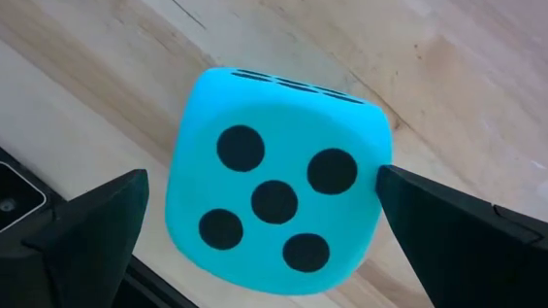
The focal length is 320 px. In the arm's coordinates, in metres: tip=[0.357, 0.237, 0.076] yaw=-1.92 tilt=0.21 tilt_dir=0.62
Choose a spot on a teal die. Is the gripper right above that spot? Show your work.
Teal die: at (276, 182)
Spot straight below the gripper: (273, 179)
Gap right in the picture: about 0.002 m
Gap up in the picture: about -0.002 m
Picture right, in the arm's axes = (cos(yaw), sin(yaw)) = (cos(-1.92), sin(-1.92)) = (-0.342, -0.940)
Picture up, in the arm's axes = (-sin(yaw), cos(yaw)) = (0.940, -0.342)
Move = gap right * picture right + gap up * picture up = 0.002 * (-0.342, -0.940) + (-0.002) * (0.940, -0.342) = (-0.003, -0.001) m
New position = tip + move = (0.357, 0.237) + (-0.003, -0.001) = (0.354, 0.236) m
Distance to move = sqrt((-0.003)^2 + (-0.001)^2) = 0.003 m
Lined up (within 0.02 m)? 0.003 < 0.02, so yes
